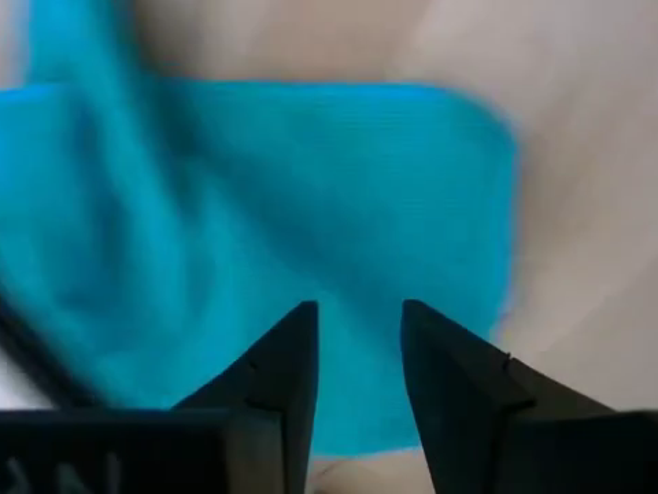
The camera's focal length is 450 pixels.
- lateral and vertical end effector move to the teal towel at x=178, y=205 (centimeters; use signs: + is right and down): -6.2, -1.5
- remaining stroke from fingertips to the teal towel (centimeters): 6.5
